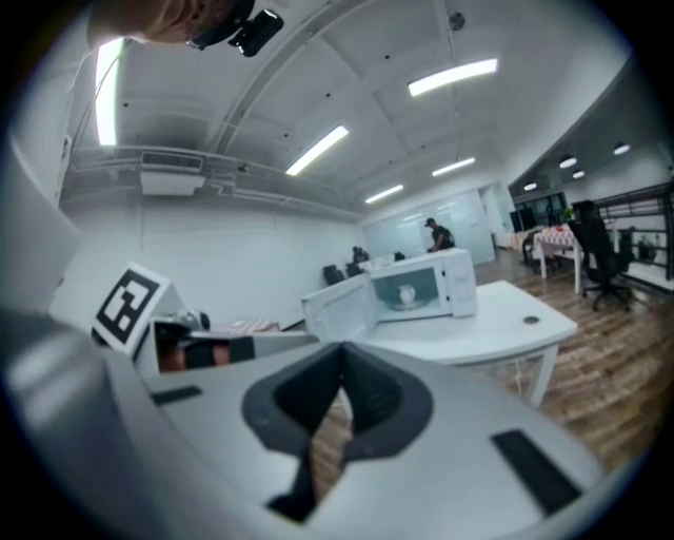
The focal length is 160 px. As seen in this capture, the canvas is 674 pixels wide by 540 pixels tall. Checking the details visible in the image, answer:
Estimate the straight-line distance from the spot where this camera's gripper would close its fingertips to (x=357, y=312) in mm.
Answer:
526

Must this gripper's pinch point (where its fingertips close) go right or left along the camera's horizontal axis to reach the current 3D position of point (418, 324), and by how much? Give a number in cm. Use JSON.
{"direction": "right", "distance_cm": 32.8}

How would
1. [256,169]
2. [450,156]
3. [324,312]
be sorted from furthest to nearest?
1. [450,156]
2. [256,169]
3. [324,312]

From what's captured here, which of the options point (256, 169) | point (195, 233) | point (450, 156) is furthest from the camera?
point (450, 156)

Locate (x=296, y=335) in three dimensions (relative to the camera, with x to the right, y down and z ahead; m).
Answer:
(-0.038, 0.059, 0.127)

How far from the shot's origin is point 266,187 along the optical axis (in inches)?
124.76

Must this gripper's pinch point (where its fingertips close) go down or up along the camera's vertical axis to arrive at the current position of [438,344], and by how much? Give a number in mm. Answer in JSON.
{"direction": "down", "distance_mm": 192}

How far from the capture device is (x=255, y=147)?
2485mm

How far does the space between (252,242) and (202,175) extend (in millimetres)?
1570

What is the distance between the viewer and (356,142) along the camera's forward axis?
125.66 inches

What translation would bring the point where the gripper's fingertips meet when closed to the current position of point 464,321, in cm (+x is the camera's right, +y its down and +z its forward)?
(47.2, 15.0, 38.1)

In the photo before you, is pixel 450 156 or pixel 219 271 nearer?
pixel 219 271

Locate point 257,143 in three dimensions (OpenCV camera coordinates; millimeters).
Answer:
(-1618, -2395, 2428)

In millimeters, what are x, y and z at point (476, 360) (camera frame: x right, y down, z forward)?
(367, 252, 312)

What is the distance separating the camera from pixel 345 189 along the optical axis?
524.9 cm

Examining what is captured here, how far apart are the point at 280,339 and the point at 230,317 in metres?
3.130

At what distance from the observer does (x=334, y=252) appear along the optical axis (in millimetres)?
4881

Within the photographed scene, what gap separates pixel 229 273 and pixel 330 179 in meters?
3.923

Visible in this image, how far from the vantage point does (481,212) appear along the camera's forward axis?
3.614 meters

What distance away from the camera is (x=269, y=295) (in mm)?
3090

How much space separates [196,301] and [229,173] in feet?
7.417

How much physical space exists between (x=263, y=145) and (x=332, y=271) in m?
3.105

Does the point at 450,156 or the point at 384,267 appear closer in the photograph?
the point at 384,267

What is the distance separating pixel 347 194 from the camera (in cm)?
503.8

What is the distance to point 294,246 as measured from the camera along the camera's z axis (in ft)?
12.606

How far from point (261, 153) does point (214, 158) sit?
1020 mm

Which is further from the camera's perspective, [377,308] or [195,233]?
[195,233]
